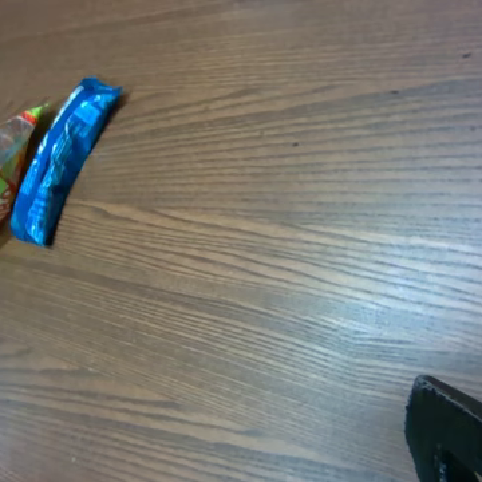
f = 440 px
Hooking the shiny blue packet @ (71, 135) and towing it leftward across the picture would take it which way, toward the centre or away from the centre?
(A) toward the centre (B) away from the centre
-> B
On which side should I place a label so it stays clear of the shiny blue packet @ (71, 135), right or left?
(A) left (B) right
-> B
